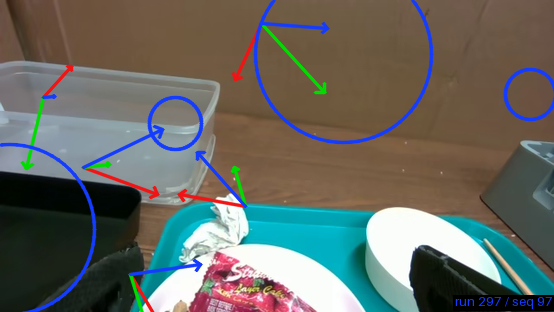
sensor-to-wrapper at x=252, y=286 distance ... 207mm
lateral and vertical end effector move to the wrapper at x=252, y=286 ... Left 18mm; down 105mm
